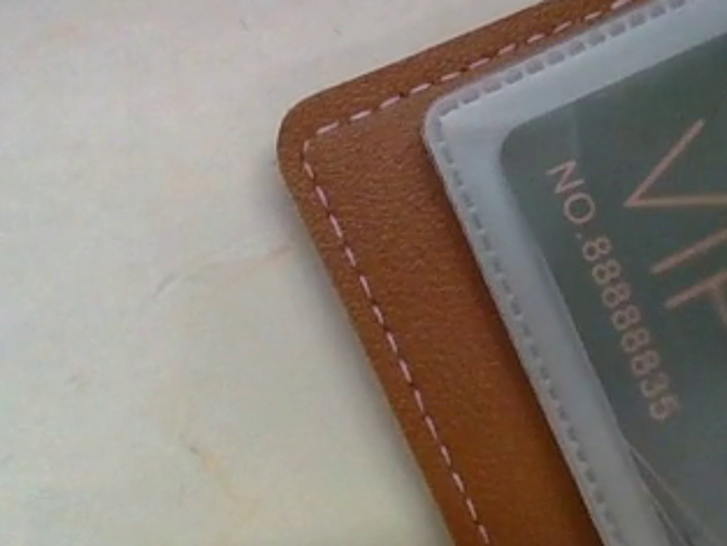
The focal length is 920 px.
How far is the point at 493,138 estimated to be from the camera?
0.080 metres

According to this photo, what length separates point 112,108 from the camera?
0.266ft

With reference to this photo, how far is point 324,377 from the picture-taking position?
83 mm

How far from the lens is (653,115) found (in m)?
0.081

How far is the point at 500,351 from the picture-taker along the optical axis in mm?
82

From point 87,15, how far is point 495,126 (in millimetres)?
37

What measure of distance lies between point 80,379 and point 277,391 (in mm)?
17

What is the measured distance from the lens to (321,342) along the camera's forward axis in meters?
0.083

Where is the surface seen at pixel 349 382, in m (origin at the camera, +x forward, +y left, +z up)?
(0.083, 0.001, -0.010)

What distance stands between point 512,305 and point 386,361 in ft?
0.040

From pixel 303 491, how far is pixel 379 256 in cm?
2.3

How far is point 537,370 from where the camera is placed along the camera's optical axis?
0.082 m

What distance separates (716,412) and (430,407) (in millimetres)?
27

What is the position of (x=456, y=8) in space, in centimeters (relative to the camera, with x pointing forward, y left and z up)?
(8.3, -0.8, 2.4)

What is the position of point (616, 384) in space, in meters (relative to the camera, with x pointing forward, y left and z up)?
(0.082, -0.023, -0.010)

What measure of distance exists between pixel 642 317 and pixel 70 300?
5.1 centimetres

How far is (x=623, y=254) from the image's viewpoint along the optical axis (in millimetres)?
81

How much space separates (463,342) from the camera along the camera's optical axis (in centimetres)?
8.1
